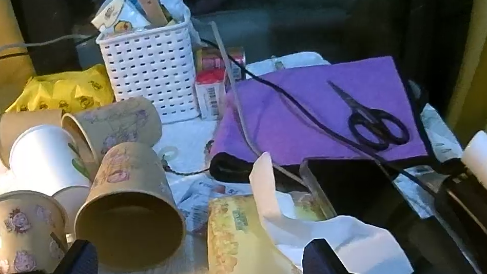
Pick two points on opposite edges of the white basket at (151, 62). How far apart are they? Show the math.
True span ≈ 9.4 cm
Edges: (113, 88), (194, 63)
Apparent span = √((194 - 113)² + (88 - 63)²) = 85 px
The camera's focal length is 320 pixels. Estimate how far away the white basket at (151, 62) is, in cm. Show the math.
Distance from the camera = focal length × true span / apparent span = 320 × 9.4 / 85 = 35.4 cm
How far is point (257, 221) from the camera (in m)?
0.176
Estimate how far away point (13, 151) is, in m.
0.256
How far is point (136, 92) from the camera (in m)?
0.343
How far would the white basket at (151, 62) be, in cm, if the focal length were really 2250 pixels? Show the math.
Distance from the camera = focal length × true span / apparent span = 2250 × 9.4 / 85 = 248.8 cm
